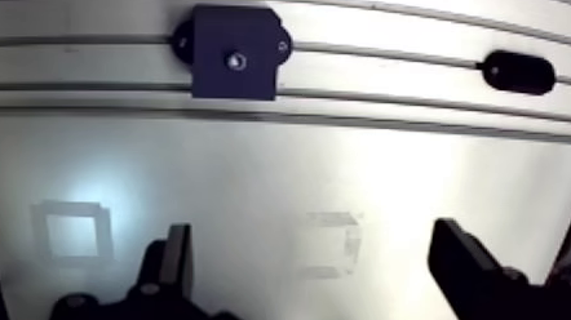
What's nearer the camera in this picture, the surface at 332,269 or the surface at 247,124?
The surface at 247,124.

Report the depth value at the table seen at 327,187. Give it in m.
0.558 metres.

Tell me the distance from the viewpoint to the surface at 349,243. Give it in m.
0.596 metres.

Let me check the distance from the table seen at 327,187 to the surface at 349,243. Give it in m.
0.085 metres.

Determine whether the surface at 134,31 is positioned at a distance of less than 0.6 metres from the camera. Answer yes or no.
Yes.

